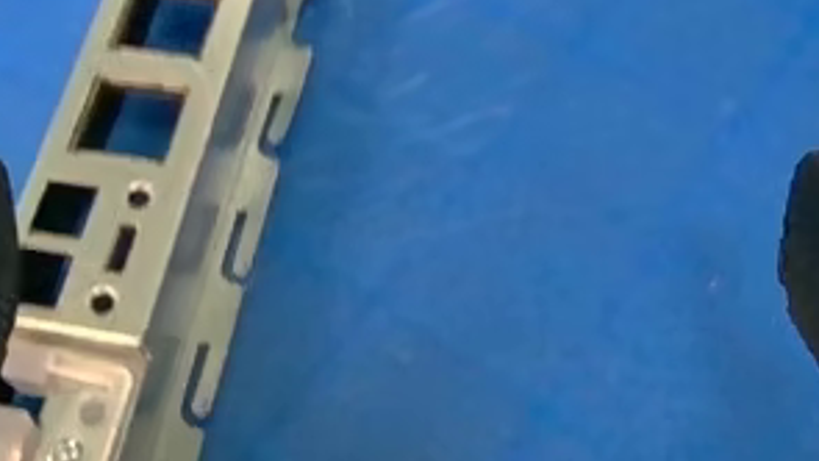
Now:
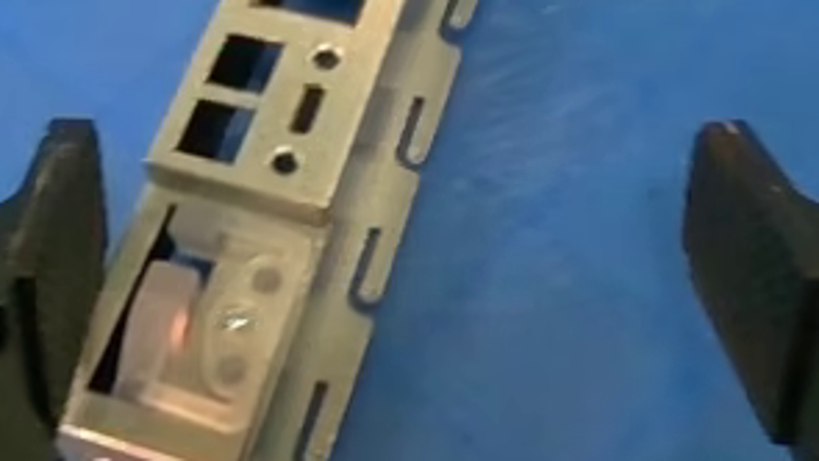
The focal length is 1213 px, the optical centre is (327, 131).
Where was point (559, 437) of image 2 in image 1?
out of view
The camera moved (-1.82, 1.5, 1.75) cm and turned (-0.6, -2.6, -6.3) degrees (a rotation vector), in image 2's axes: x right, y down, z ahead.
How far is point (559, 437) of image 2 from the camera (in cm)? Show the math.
Match in image 1: out of view, so can't triangulate
Depth ≈ 16.7 cm
